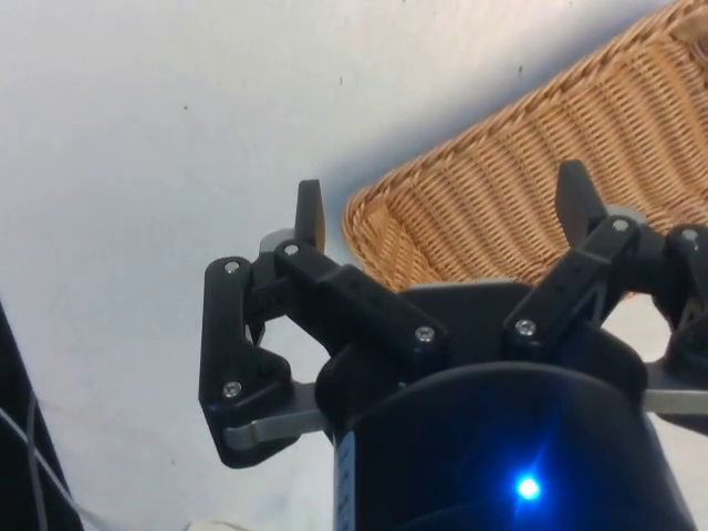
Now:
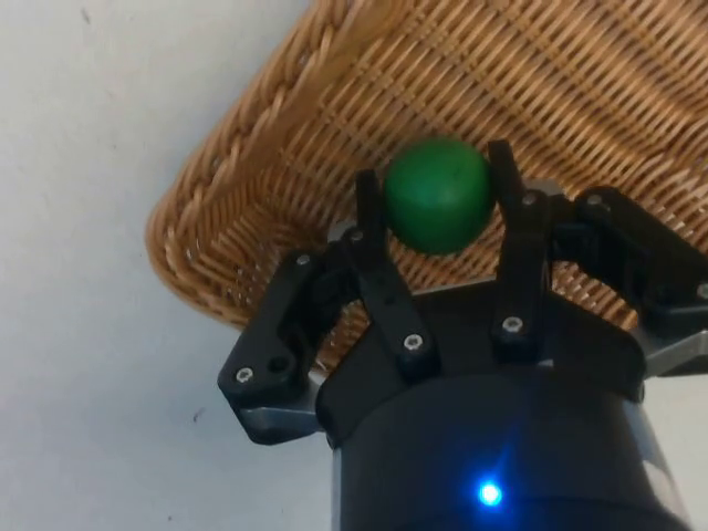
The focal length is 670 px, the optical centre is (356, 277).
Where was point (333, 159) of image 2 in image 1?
[443, 201]
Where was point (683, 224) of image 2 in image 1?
hidden
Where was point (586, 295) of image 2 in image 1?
hidden
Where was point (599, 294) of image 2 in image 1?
hidden
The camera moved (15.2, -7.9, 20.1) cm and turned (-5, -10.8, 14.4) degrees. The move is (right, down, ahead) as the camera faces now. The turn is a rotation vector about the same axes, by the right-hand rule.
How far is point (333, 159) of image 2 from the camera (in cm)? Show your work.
Match in image 1: (443, 201)
Lens distortion: small
Without the rotation = (443, 201) rotated by (5, 10.8, -14.4) degrees = (546, 100)
Disparity in x = 546 − 333 = 213 px
Pixels from centre = 546 − 356 = 190 px
Depth = (focal length × move right − pixels from centre × move ahead) ÷ disparity = (670 × 15.2 − 190 × 20.1) ÷ 213 = (10184 − 3819) ÷ 213 = 6365 ÷ 213 = 29.9 cm
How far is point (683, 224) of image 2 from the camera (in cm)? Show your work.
Match in image 1: hidden, so can't triangulate
Depth by eye ≈ 28.7 cm
